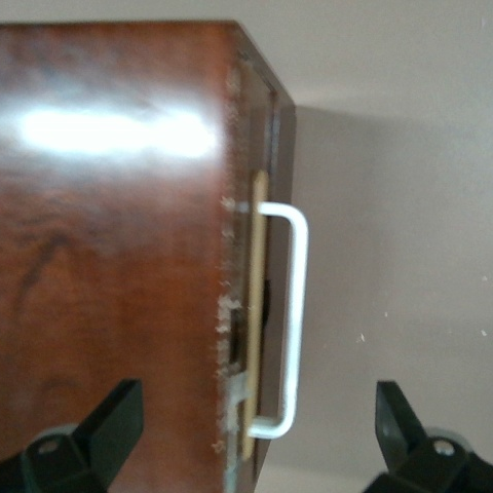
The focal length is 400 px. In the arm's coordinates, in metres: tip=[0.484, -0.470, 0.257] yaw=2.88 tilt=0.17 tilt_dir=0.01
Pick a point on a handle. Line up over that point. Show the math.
Handle: at (267, 428)
Going straight down, the gripper lands at: (293, 322)
Error right in the picture ≈ -0.020 m
Error up in the picture ≈ -0.080 m
Picture right, in the arm's axes = (cos(yaw), sin(yaw)) = (cos(2.88), sin(2.88)) = (-0.966, 0.259)
Picture up, in the arm's axes = (-sin(yaw), cos(yaw)) = (-0.259, -0.966)
Move = error right × picture right + error up × picture up = -0.020 × (-0.966, 0.259) + (-0.080) × (-0.259, -0.966) = (0.040, 0.072) m
New position = tip + move = (0.484, -0.470) + (0.040, 0.072) = (0.524, -0.398) m
Length of the move = √(0.040² + 0.072²) = 0.082 m
Already lined up (within 0.02 m)? 0.082 ≥ 0.02, so no
